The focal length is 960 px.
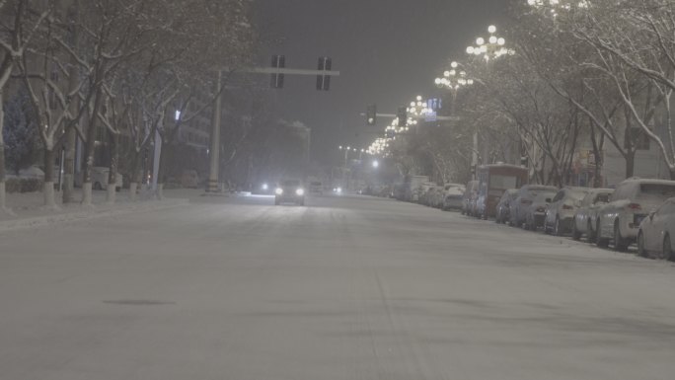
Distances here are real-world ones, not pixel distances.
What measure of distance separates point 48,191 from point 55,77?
42.7 meters

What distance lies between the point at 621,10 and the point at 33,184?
36.0 m

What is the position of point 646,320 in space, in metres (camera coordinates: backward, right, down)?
(-12.23, 3.94, 1.66)

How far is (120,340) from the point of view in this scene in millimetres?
9492

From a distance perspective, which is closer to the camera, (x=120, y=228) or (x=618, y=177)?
(x=120, y=228)

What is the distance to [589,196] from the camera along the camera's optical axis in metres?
30.8

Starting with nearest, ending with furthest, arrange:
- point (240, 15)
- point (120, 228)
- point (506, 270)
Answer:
point (506, 270) → point (120, 228) → point (240, 15)

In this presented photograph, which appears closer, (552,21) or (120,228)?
(120,228)

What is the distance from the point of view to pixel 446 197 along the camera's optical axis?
6216 centimetres

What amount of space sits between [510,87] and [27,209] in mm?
24459

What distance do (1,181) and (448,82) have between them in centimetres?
3508

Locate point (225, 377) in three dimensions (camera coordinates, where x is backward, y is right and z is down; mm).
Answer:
(-7910, -922, 1544)

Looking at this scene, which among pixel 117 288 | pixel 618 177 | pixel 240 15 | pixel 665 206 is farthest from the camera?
pixel 618 177

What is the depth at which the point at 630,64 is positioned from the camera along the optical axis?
27.9m

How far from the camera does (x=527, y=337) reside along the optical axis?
10477 millimetres

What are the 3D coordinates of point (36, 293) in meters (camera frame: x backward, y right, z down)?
(-12.73, -4.00, 1.37)

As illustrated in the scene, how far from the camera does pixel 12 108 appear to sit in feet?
216

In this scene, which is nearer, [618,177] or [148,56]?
[148,56]

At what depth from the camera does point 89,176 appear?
38.2 m

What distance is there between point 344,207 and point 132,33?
25.4 metres

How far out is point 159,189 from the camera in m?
49.6

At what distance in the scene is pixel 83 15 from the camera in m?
34.6

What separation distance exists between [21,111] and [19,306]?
57435 mm
